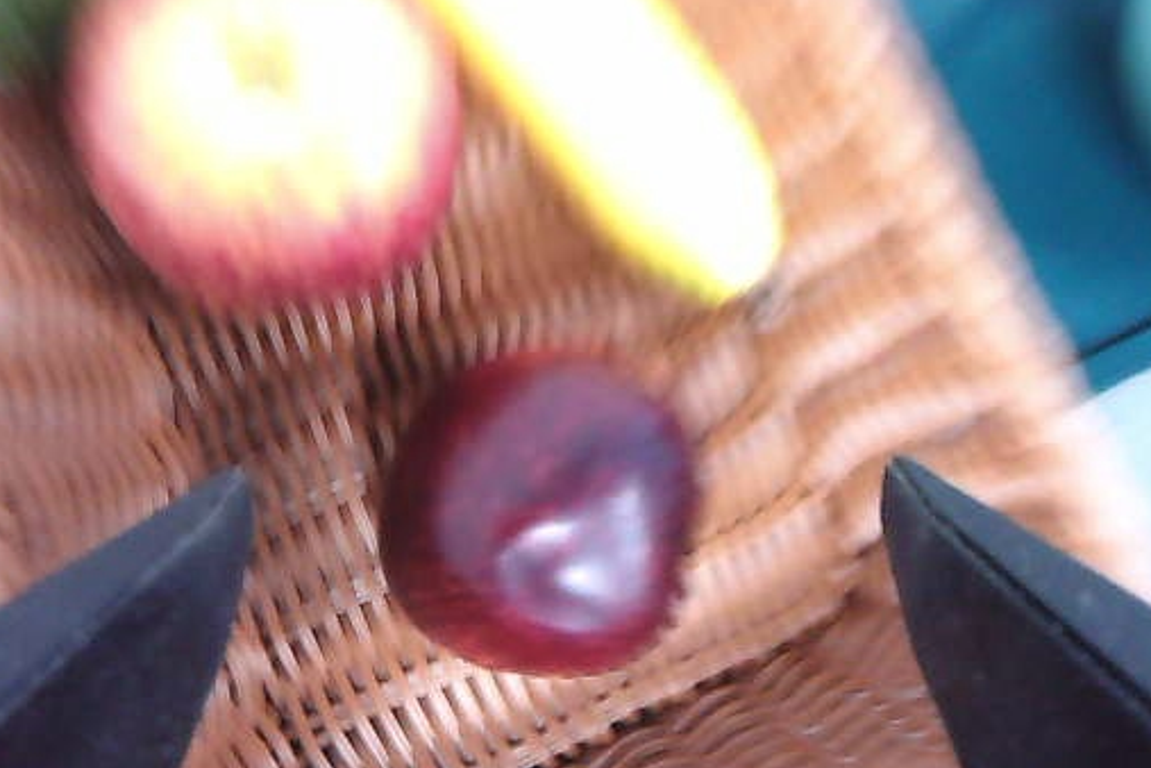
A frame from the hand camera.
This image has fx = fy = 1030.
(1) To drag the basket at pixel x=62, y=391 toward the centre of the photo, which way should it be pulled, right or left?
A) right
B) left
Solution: A)
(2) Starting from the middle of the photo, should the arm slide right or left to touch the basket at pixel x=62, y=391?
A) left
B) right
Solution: A)
